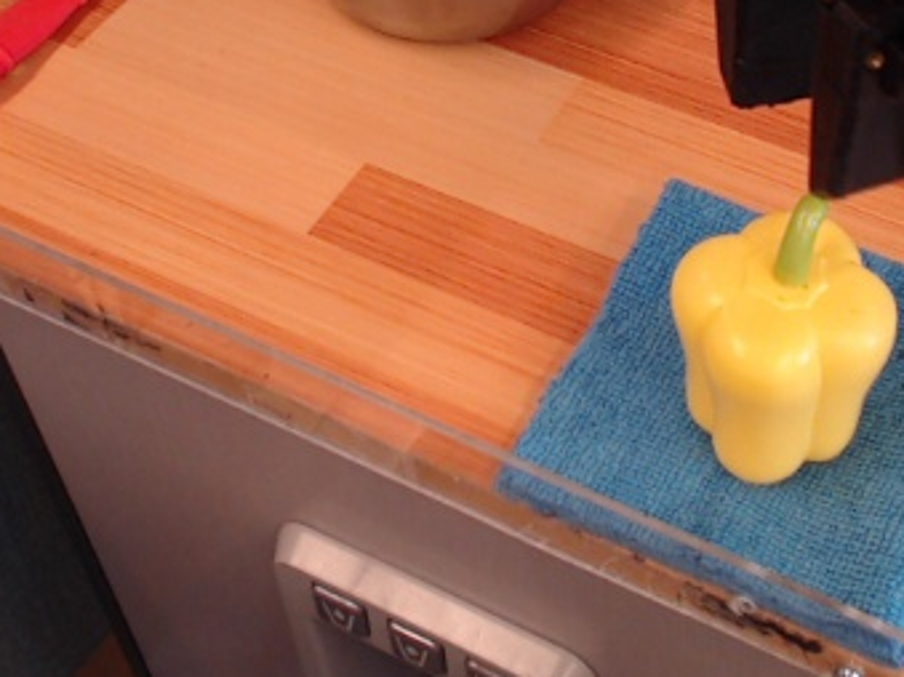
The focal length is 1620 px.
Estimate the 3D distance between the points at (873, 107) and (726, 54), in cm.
5.7
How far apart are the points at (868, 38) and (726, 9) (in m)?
0.059
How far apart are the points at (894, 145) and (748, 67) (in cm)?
4.2
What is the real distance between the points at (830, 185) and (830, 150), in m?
0.009
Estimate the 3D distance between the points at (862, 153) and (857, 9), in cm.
3.9
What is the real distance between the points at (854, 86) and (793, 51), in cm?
5.6
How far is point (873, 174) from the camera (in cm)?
32.7
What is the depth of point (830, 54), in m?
0.305
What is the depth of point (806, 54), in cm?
35.8
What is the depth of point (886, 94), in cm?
30.3
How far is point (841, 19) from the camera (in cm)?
29.8
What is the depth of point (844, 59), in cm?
30.0
